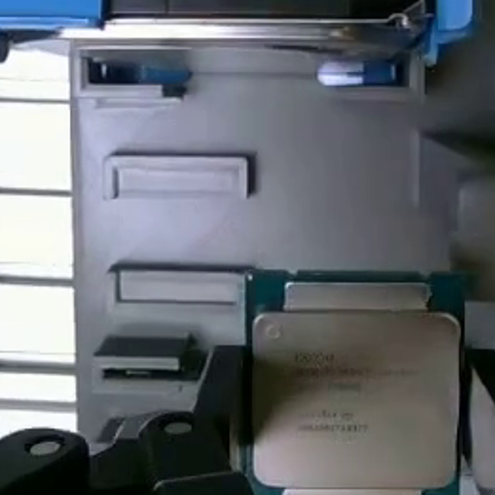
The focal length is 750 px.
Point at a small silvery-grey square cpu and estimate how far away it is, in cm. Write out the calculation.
Position in the image: (355, 387)
Endpoints: (253, 400), (458, 400)
Apparent size = 458 − 253 = 205 px
True size ≈ 3.8 cm
Depth = focal length × true size / apparent size = 750 × 3.8 / 205 = 13.9 cm
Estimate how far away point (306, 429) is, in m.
0.139
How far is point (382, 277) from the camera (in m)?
0.148
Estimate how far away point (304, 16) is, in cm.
15.3
